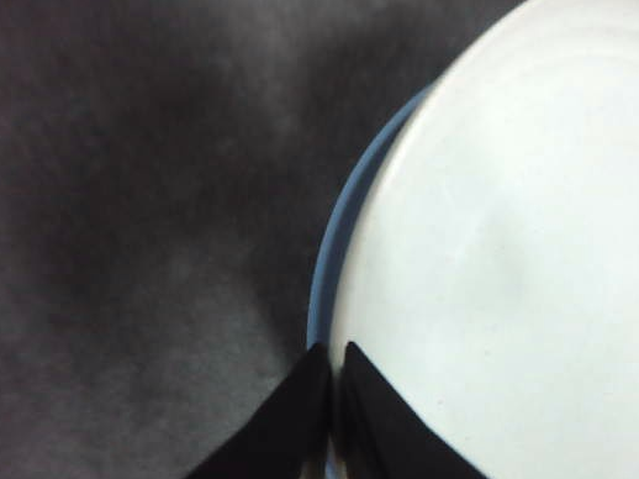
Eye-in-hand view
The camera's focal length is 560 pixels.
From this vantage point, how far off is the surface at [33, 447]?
It's about 16.1 centimeters away.

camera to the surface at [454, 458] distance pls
Its depth is about 7.8 centimeters.

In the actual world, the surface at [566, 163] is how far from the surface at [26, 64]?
About 16.3 centimeters, straight-line.

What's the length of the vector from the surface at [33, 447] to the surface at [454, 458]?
I'd say 13.1 centimeters.

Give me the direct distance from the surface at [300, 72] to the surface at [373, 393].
My estimate is 12.9 centimeters.

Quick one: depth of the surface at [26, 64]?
Its depth is about 17.3 centimeters.

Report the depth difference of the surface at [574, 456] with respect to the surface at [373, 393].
The gap is 7.0 centimeters.

